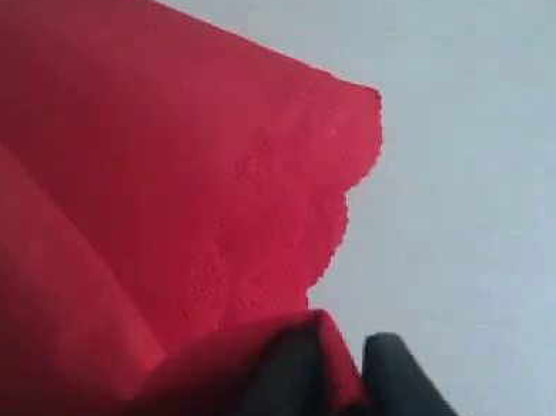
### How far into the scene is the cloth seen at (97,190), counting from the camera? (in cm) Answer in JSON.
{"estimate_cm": 19.3}

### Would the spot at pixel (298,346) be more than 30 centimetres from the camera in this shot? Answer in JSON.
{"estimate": false}

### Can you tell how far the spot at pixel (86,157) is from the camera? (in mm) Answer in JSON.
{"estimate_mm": 192}

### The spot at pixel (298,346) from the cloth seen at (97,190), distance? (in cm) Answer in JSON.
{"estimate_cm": 10.2}

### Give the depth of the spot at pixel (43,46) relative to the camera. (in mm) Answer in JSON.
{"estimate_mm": 190}

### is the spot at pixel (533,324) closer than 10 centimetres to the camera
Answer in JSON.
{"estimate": false}

